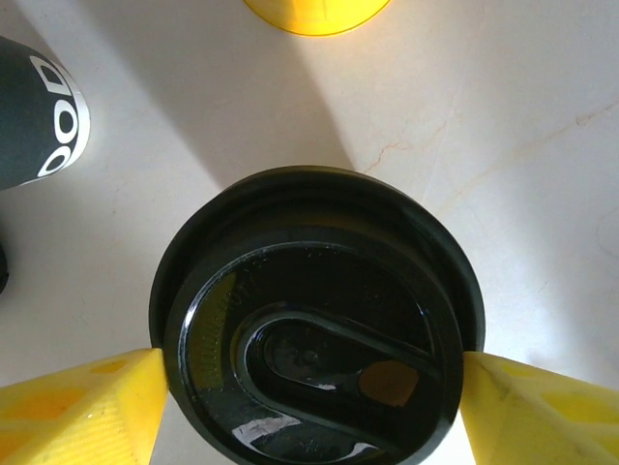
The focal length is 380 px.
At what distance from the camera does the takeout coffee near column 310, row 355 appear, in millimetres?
The depth is 94 mm.
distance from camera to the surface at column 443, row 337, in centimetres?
It's 8.5 cm away.
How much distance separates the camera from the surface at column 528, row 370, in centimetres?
Approximately 7.9 cm.
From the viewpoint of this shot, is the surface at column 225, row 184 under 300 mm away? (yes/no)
Yes
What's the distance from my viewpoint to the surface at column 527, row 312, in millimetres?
Close to 211 mm.
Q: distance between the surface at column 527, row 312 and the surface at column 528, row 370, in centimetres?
Roughly 15.3 cm.
